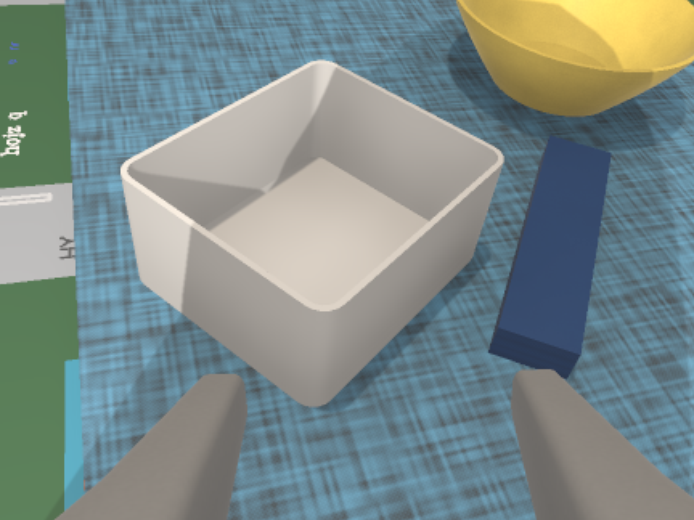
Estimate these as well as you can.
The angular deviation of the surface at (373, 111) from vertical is 0°.
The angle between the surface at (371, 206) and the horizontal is 0°.
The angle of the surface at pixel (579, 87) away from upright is 33°.
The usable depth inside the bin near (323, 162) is 44 millimeters.
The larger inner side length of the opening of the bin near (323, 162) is 93 millimeters.
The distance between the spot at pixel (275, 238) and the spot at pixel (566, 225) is 109 millimeters.
